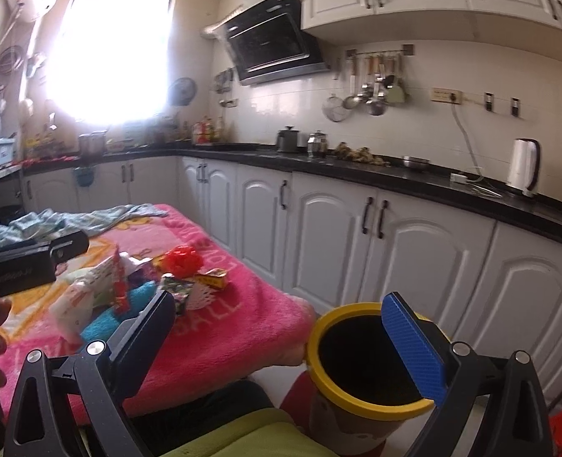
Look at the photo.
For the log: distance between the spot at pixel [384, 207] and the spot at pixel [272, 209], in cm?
around 54.7 centimetres

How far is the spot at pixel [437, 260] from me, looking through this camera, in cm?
around 66.8 centimetres

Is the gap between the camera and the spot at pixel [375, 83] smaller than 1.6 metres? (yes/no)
yes

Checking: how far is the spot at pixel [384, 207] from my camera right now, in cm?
around 76.7 centimetres

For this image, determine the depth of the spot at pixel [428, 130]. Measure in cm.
around 105.6 centimetres

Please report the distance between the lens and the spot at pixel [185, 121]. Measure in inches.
around 89.4 inches

